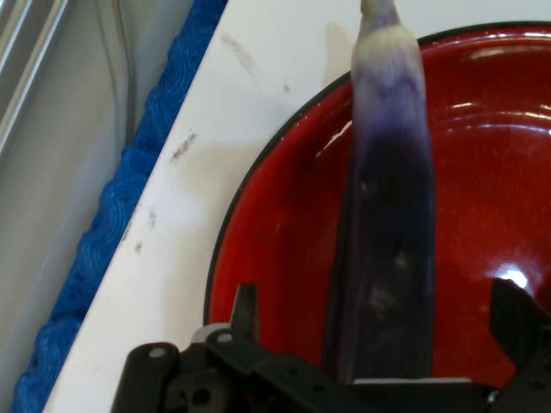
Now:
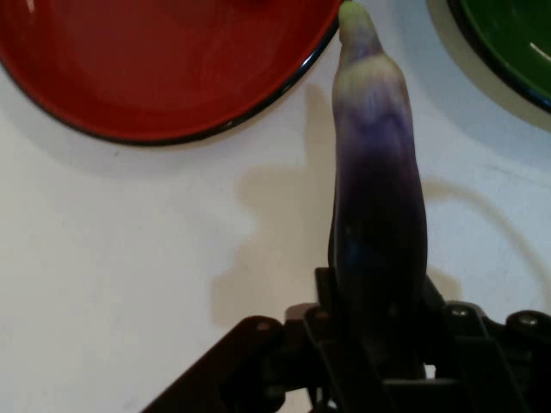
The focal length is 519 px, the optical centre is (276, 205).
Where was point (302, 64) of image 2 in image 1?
out of view
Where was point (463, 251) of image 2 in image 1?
out of view
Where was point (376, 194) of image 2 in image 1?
moved
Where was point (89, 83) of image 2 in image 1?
out of view
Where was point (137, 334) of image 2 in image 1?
out of view
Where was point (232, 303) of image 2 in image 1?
out of view
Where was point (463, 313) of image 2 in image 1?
on the gripper
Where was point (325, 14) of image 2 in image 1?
out of view
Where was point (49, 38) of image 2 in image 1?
out of view
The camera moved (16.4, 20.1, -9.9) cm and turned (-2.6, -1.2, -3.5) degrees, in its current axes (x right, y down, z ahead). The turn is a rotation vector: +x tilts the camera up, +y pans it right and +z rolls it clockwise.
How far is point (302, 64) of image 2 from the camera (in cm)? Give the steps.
Same point in image 1: out of view, so can't triangulate
Depth ≈ 28.5 cm
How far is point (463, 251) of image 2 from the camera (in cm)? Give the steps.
Same point in image 1: out of view, so can't triangulate
Depth ≈ 29.2 cm
